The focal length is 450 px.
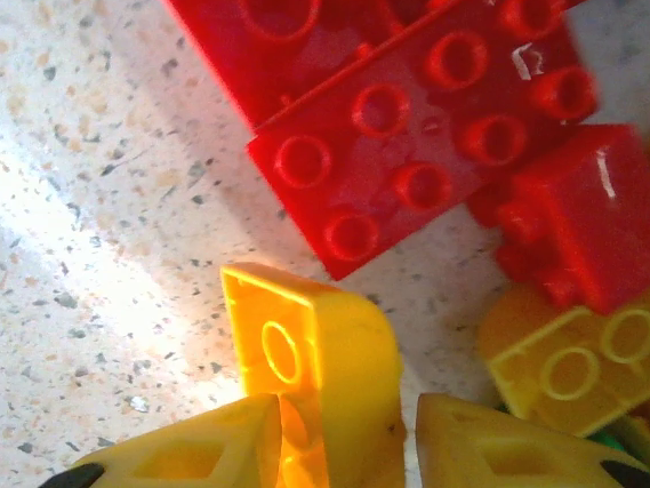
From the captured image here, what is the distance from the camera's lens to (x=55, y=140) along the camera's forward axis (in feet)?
0.31

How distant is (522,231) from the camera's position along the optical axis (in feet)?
0.27

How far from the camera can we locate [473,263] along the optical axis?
0.11m

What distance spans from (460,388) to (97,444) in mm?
94

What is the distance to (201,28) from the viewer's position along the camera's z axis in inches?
2.84

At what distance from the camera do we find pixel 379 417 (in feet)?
0.27

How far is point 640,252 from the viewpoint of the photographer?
0.08m

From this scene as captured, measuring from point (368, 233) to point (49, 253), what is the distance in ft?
0.23

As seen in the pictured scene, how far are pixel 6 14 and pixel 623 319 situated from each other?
141 millimetres

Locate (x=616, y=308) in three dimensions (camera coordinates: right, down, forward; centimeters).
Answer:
(5.6, 1.2, 8.3)

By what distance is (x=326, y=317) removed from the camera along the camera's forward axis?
0.07 m

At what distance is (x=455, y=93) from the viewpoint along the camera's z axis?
7.9cm

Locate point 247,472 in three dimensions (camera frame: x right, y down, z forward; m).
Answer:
(-0.011, 0.033, 0.064)

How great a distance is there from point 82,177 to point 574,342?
0.11 metres

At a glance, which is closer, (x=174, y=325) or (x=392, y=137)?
(x=392, y=137)

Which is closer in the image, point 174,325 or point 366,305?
point 366,305

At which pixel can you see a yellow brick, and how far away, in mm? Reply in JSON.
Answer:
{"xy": [318, 372], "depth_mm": 74}
